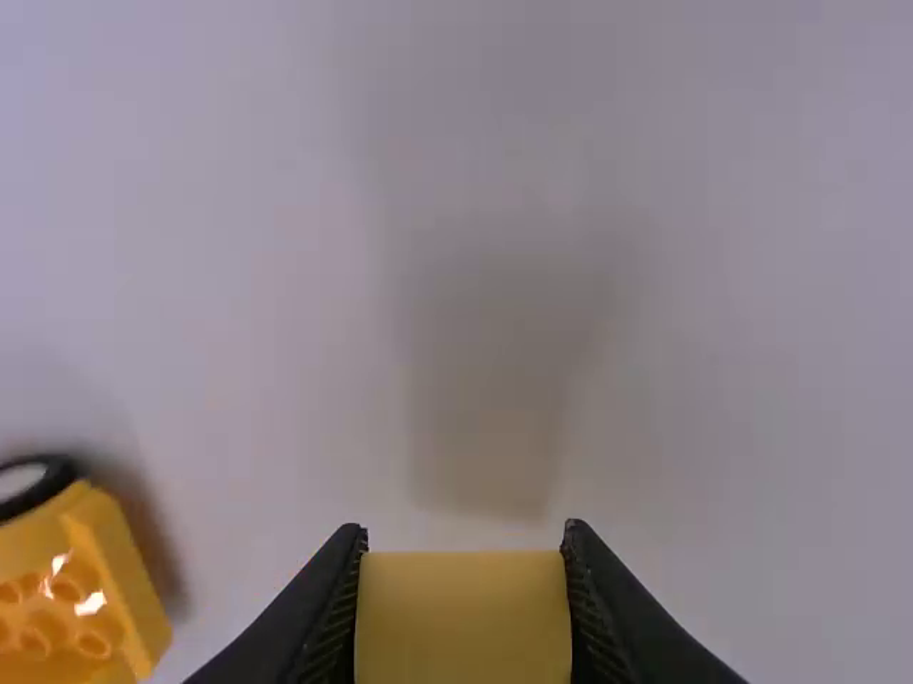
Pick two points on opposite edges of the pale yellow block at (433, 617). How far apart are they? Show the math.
Physical size ≈ 3.1 cm
Endpoints: (358, 617), (568, 617)
Size in the image = 568 - 358 = 210 px
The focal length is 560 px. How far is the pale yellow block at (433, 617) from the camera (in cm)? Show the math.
Distance = focal length * physical size / size in the image = 560 * 3.1 / 210 = 8.3 cm
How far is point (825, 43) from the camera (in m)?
0.088
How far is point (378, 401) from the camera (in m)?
0.122
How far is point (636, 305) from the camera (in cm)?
10.7
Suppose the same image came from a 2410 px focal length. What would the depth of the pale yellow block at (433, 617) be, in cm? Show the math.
Distance = focal length * physical size / size in the image = 2410 * 3.1 / 210 = 35.6 cm
